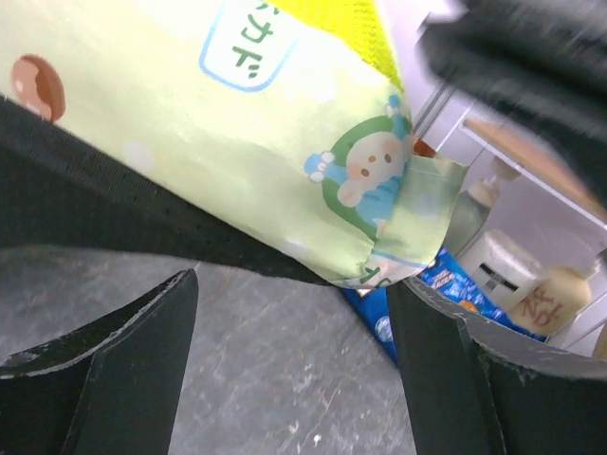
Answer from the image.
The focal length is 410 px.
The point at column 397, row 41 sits 25.3 inches from the camera.
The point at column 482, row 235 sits 25.8 inches from the camera.
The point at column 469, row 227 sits 25.3 inches from the camera.
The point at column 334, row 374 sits 17.8 inches from the camera.
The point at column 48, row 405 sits 2.3 inches from the camera.
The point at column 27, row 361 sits 2.8 inches from the camera.
